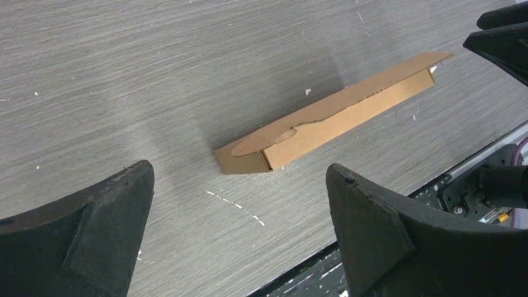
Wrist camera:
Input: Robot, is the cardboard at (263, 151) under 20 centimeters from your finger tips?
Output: Yes
